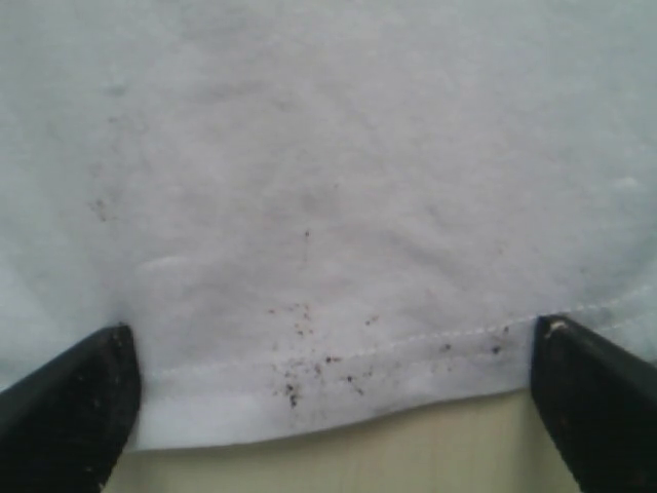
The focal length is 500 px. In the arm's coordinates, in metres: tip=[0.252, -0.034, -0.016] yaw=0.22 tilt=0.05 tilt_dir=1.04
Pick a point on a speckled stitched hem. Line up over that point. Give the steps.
Speckled stitched hem: at (339, 371)
Going straight down, the gripper lands at: (333, 352)
Gap right in the image ≈ 0.002 m
Gap up in the image ≈ -0.005 m
Image right, in the arm's axes = (cos(yaw), sin(yaw)) = (cos(0.22), sin(0.22)) = (0.976, 0.218)
Image up, in the arm's axes = (-sin(yaw), cos(yaw)) = (-0.218, 0.976)
Move = gap right · image right + gap up · image up = 0.002 · (0.976, 0.218) + (-0.005) · (-0.218, 0.976) = (0.003, -0.004) m
Target = tip + move = (0.252, -0.034) + (0.003, -0.004) = (0.255, -0.038) m
Distance to move = √(0.003² + (-0.004)²) = 0.005 m
Lined up before moving (within 0.02 m)? 0.005 < 0.02, so yes
